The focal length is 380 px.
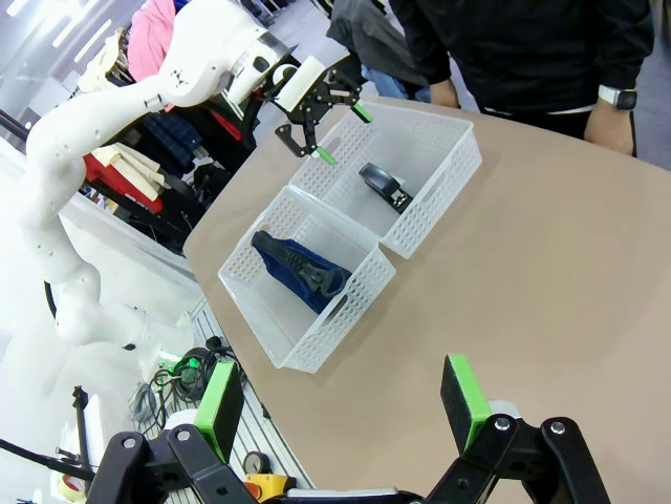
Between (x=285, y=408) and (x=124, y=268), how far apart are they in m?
1.716

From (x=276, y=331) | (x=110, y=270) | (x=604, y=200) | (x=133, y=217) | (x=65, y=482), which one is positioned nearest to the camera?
(x=604, y=200)

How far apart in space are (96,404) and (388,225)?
1140mm

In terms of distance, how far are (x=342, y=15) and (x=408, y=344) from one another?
1940 millimetres

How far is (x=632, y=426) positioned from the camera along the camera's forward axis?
0.259m

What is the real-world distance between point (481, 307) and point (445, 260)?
0.296ft

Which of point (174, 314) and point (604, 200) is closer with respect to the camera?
point (604, 200)

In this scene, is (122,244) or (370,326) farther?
(122,244)

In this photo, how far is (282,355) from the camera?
1.721 feet

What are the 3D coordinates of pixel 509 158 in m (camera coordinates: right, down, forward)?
(0.254, -0.148, 0.506)

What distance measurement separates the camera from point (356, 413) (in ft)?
1.523

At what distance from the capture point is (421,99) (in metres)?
2.151

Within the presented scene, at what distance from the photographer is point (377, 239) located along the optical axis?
0.485 metres

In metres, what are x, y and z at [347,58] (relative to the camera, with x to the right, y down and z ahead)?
(0.077, -1.302, 2.236)

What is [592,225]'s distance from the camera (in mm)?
383

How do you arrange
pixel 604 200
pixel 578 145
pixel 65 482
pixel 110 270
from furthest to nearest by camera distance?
pixel 110 270, pixel 65 482, pixel 578 145, pixel 604 200

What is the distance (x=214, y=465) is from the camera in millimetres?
79

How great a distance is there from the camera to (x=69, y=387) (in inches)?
67.21

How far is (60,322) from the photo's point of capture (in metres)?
0.716

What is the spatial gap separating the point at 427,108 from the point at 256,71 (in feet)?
1.156

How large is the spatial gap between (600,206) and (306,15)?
5.284 meters

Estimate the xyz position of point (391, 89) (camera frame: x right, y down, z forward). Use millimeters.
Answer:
(330, -998, 2080)

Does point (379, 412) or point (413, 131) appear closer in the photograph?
point (379, 412)
